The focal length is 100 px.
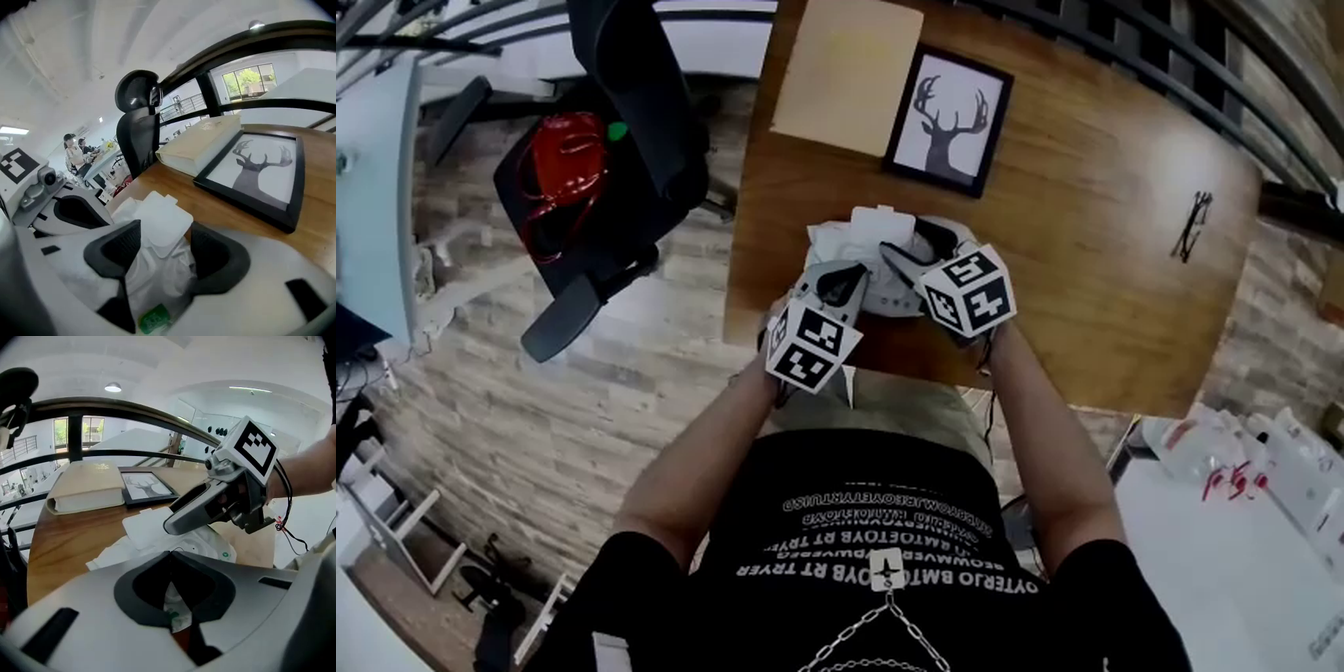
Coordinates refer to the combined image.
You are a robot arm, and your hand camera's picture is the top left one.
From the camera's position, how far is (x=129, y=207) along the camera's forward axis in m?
0.15

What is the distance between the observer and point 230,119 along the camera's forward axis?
8.89 inches

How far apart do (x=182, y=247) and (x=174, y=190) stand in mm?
106

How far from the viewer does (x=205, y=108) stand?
1.372ft

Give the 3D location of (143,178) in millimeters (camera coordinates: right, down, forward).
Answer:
(-70, 32, 285)

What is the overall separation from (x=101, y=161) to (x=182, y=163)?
136.3cm

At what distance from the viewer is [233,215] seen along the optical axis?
0.335 feet

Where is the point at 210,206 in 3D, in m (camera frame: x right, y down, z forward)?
(0.060, 0.054, 0.129)

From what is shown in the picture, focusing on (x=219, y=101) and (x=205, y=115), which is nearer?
(x=219, y=101)

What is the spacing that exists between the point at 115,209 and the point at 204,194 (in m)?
0.22

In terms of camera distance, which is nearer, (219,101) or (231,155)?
(231,155)

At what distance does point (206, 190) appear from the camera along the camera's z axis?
0.497 ft

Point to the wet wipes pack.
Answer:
(154,278)

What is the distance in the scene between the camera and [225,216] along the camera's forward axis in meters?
0.11

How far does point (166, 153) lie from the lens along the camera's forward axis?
0.24 m

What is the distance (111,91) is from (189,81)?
4801 mm

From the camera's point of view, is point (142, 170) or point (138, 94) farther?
point (142, 170)

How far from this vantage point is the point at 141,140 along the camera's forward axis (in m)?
0.43
